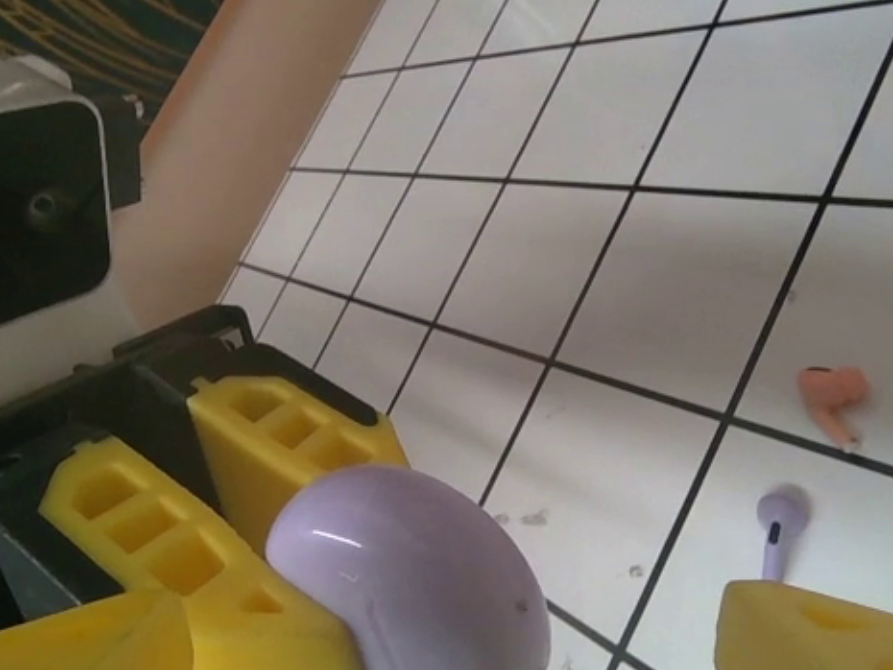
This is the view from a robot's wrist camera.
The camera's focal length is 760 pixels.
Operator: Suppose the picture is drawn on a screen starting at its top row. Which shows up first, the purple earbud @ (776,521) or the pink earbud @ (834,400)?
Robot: the pink earbud
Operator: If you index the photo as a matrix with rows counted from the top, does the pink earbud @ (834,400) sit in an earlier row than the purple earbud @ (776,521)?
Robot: yes
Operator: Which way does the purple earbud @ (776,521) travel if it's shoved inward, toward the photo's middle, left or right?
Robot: left
